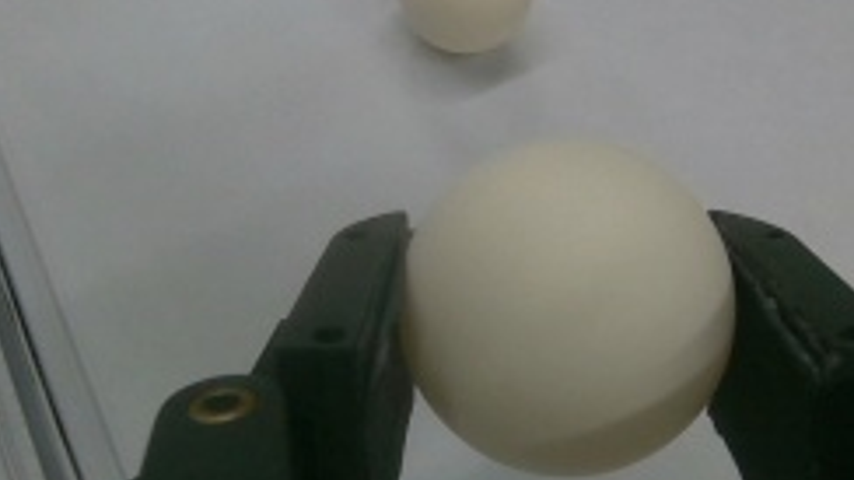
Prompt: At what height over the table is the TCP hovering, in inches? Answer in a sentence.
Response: The drop is 2.8 inches.

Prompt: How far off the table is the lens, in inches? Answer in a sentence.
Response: The camera is at 6.6 inches.

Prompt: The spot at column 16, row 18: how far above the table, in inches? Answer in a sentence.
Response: It's 0.0 inches up.

